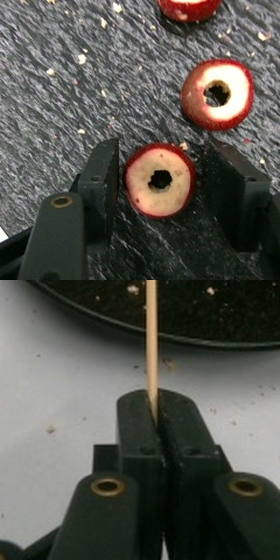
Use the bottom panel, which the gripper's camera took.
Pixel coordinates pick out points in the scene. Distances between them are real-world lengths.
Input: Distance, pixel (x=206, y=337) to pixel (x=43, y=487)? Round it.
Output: About 8 centimetres.
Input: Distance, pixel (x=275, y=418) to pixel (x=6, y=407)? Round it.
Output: About 10 centimetres.
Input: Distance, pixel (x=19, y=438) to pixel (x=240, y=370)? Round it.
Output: About 9 centimetres.
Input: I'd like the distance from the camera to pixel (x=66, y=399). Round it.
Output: Approximately 15 centimetres.
